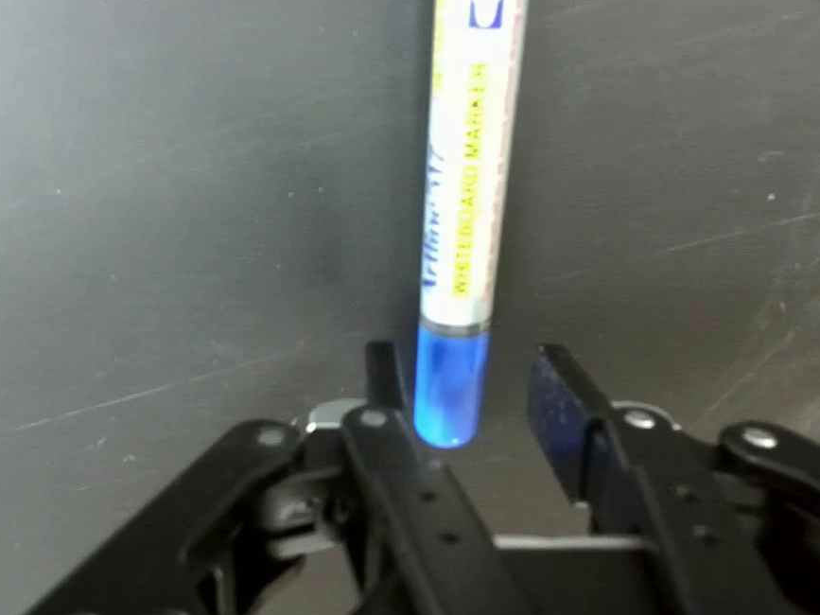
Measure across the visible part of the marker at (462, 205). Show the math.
Physical size ≈ 1.7 cm
Endpoints: (425, 203), (501, 208)
Apparent size = sqrt((501 - 425)^2 + (208 - 203)^2) = 76 px
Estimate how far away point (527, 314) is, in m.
0.190
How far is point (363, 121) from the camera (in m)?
0.162
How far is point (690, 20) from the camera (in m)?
0.158
